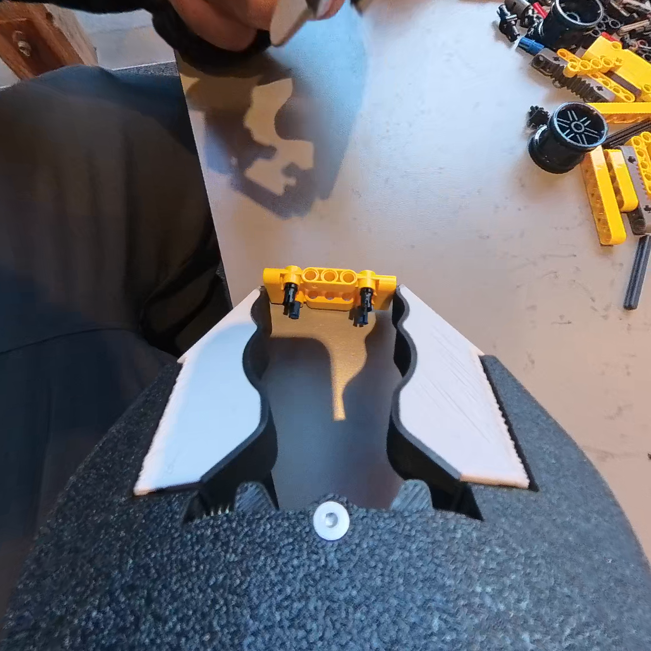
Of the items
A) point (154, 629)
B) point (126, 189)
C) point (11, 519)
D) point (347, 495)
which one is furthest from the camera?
point (126, 189)

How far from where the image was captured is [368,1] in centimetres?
7.5

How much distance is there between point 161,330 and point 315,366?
0.240m

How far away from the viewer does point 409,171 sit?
175mm

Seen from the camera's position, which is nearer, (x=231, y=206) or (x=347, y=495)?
(x=347, y=495)

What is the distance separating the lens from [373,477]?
13.8 centimetres

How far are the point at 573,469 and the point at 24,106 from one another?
40.7 cm

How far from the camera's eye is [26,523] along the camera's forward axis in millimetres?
194

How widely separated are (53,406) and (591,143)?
0.362 metres

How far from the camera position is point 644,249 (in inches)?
6.48

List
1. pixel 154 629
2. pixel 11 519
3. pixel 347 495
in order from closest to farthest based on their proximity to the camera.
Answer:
pixel 154 629 → pixel 347 495 → pixel 11 519

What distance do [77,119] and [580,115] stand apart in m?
0.363

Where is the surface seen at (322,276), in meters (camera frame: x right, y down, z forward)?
(-0.001, -0.020, 0.132)

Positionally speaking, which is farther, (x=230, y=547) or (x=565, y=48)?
(x=565, y=48)

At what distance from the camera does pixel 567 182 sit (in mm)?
178

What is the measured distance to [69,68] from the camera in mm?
281

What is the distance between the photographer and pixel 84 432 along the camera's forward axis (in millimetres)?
213

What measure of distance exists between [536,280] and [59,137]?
362 mm

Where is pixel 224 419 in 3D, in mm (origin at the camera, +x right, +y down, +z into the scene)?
(-24, 22, 74)

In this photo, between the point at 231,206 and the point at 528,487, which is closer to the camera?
the point at 528,487

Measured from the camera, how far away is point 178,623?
0.138 ft

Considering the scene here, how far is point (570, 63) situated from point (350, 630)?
0.284 metres

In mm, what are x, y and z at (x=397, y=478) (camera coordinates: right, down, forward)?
(32, 68, 138)
